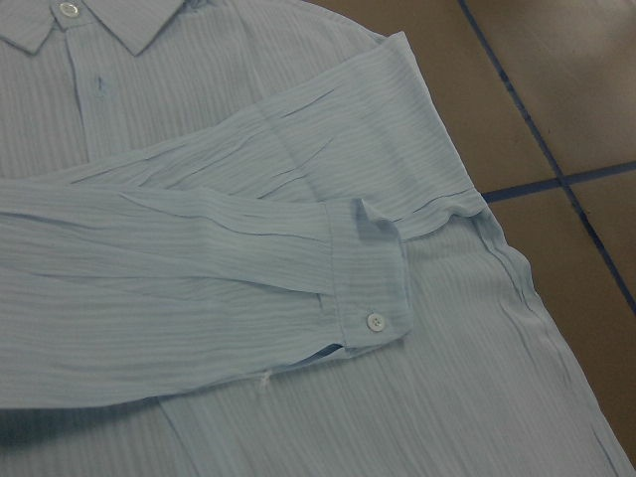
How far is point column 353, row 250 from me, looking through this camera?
32.7 cm or so.
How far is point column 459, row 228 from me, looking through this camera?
37.6 cm or so.
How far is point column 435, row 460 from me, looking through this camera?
29.3 cm or so.
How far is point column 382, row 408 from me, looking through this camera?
29.3 cm or so.
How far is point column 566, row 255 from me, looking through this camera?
42.0 cm or so.
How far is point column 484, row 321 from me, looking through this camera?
35.2 cm or so.
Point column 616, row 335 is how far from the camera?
40.2 cm or so.
